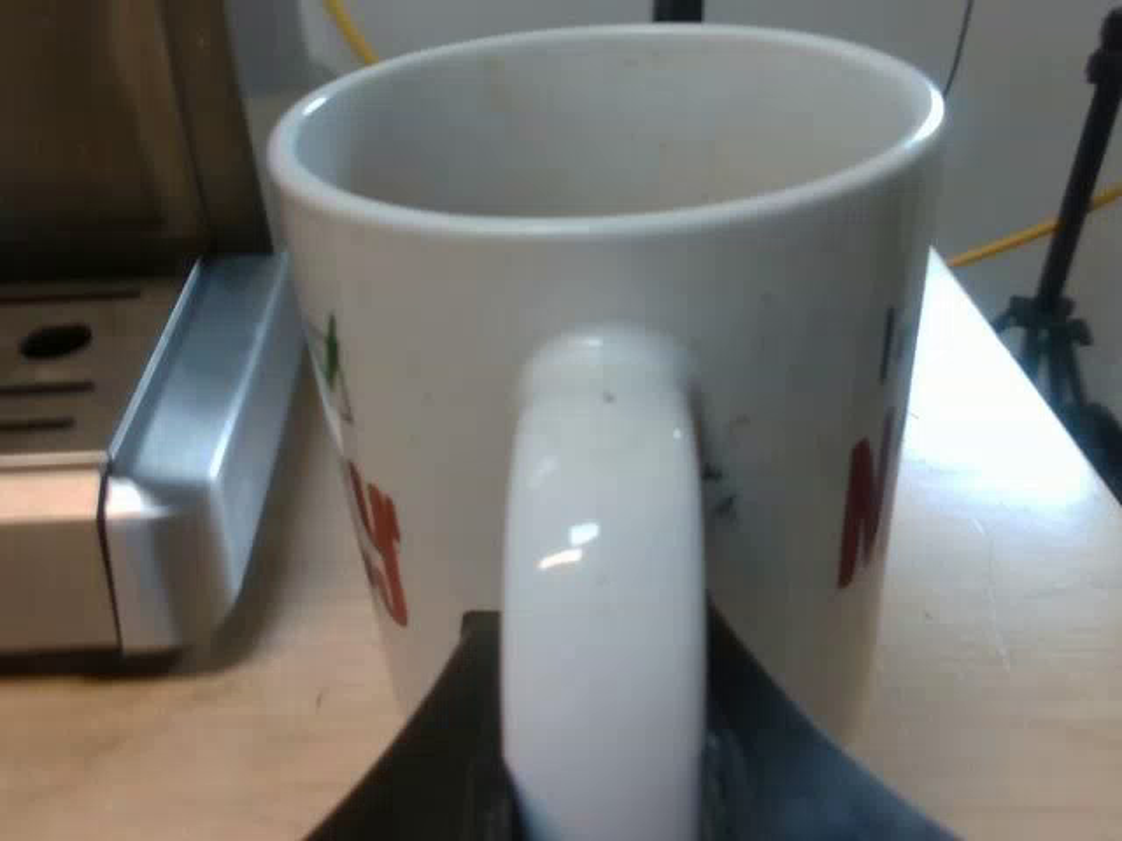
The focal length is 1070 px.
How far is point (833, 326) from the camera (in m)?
0.12
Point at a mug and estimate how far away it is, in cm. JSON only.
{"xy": [614, 263], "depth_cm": 10.7}
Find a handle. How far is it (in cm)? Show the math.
Pixel: (605, 579)
Opposite edges: (505, 584), (705, 584)
Size in the image = 705 − 505 = 200 px
Physical size ≈ 1.7 cm
Distance from the camera = focal length × physical size ÷ size in the image = 1070 × 1.7 ÷ 200 = 9.1 cm
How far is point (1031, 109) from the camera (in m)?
1.25
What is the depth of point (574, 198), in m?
0.17
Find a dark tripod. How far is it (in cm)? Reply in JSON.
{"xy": [1059, 260], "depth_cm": 107.2}
